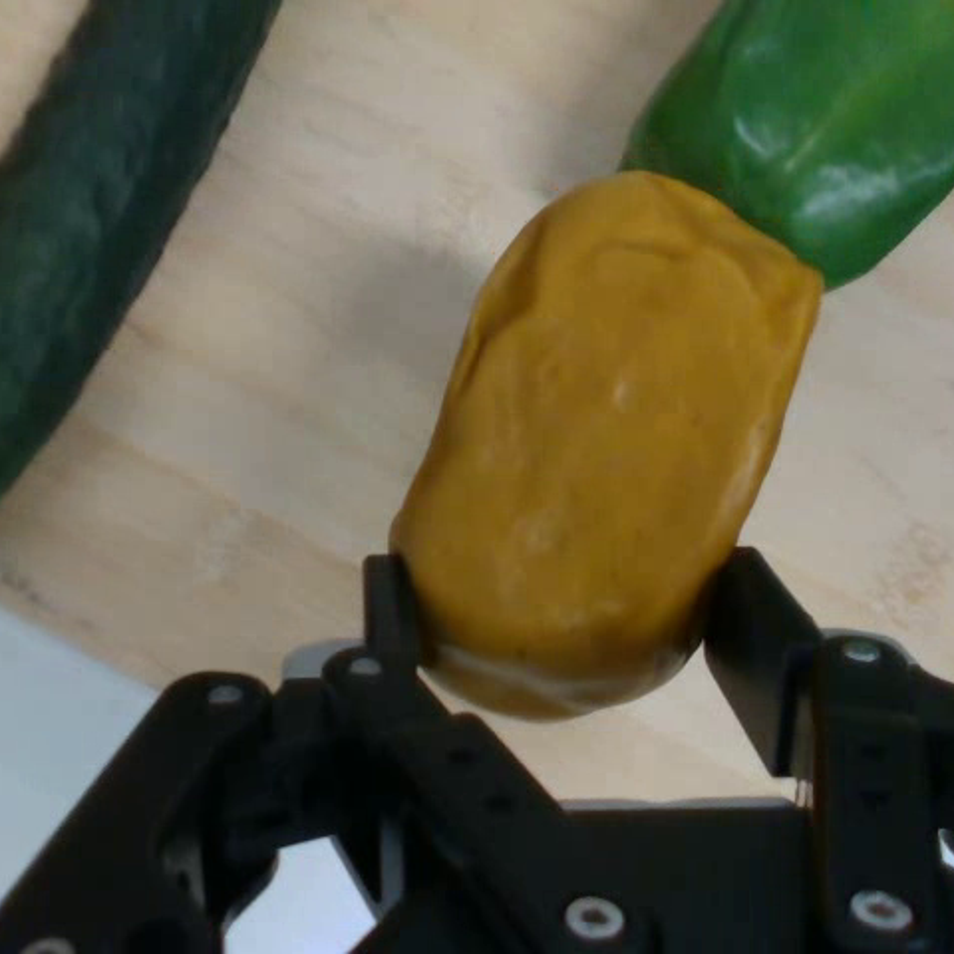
depth from camera for the yellow potato
Use mm. Answer: ~171 mm
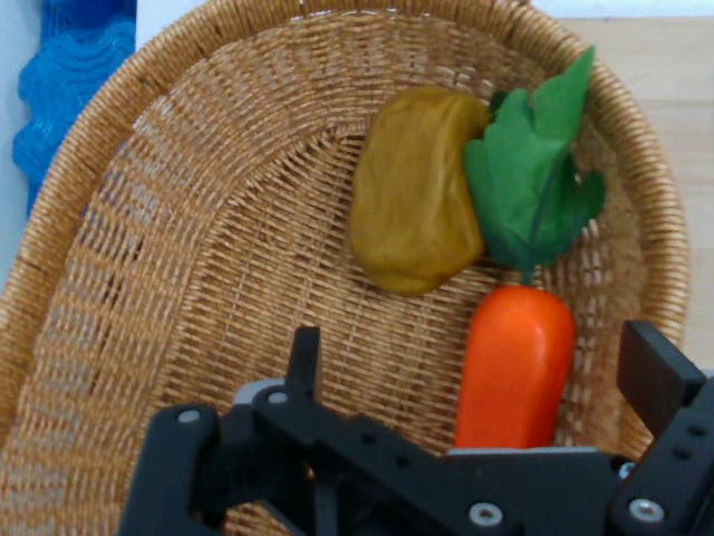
depth from camera for the leaf at x=533, y=207
Use mm. Answer: ~275 mm
